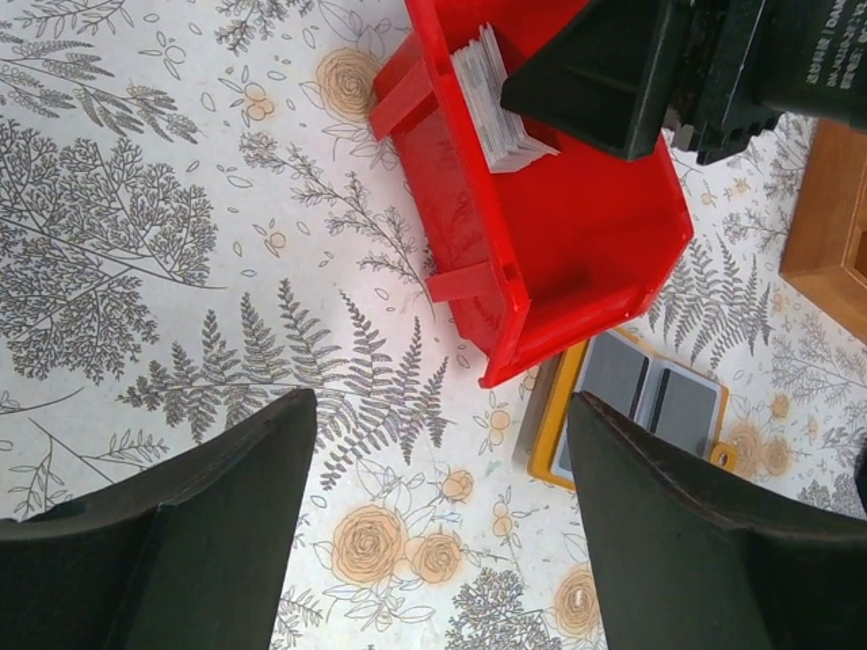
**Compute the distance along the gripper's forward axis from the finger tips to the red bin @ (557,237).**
18.7 centimeters

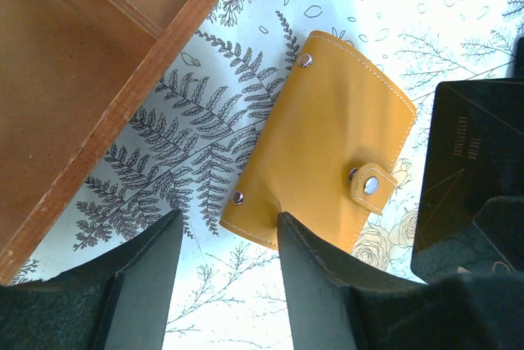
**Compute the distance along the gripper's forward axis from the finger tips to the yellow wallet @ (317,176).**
1.7 centimeters

